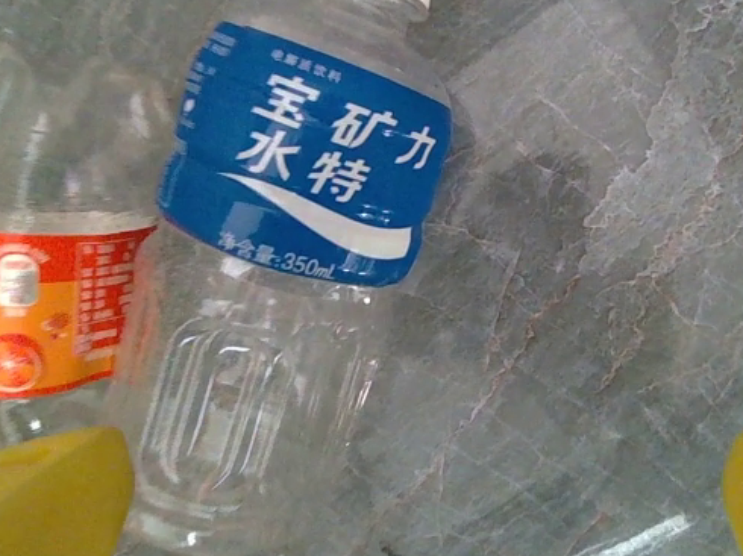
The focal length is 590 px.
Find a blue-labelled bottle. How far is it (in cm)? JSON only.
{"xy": [304, 170], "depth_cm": 12.3}
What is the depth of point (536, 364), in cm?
17.7
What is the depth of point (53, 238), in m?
0.148
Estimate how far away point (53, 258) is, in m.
0.148
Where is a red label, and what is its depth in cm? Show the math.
Pixel: (31, 306)
Edges: (42, 394), (43, 235)
Apparent span = sqrt((43 - 42)^2 + (394 - 235)^2) = 159 px
True span ≈ 4.1 cm
Depth = focal length * true span / apparent span = 590 * 4.1 / 159 = 15.2 cm
